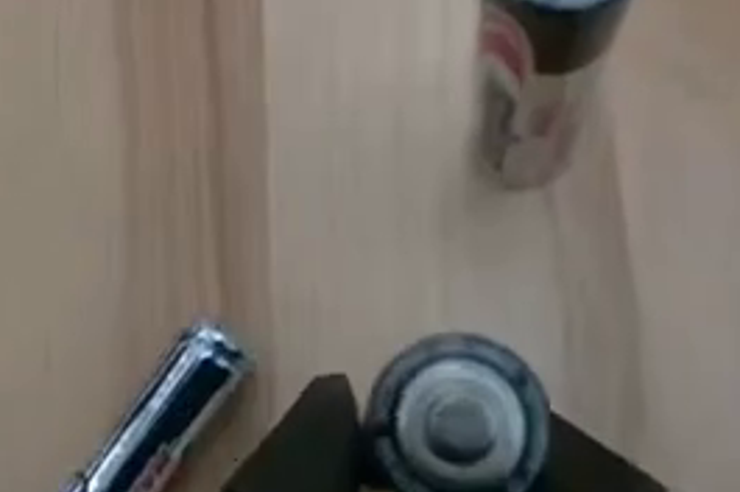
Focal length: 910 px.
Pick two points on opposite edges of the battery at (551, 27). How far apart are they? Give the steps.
Actual size ≈ 1.2 cm
Endpoints: (481, 24), (615, 31)
Size in pixels = √((615 − 481)² + (31 − 24)²) = 134 px
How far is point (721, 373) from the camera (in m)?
0.109
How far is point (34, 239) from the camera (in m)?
0.120
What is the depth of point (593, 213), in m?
0.115
